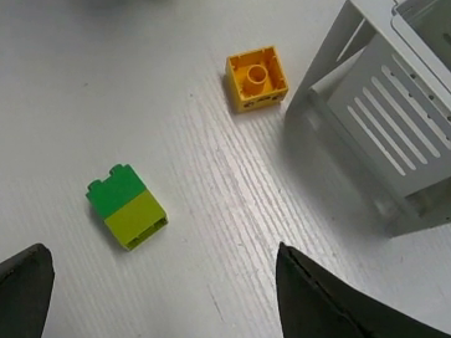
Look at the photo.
**Question:** If the wrist rolled 180 degrees so the camera is upside down, would the green-and-lime brick at [132, 214] show up to the right or left of the yellow lego at [254, 73]?
**Answer:** right

**Question:** Mirror this picture across its vertical midline: is the green-and-lime brick at [132, 214] now left or right of centre?
**Answer:** right

**Question:** In a Cartesian frame with y pointing up over the image, would subtracting the y of the yellow lego at [254, 73] from the y of the green-and-lime brick at [132, 214] give a negative or positive number?
**Answer:** negative

**Question:** With pixel x growing to the right, is the gripper's x-coordinate larger or smaller than the yellow lego at [254, 73]'s in the camera image?
**Answer:** smaller

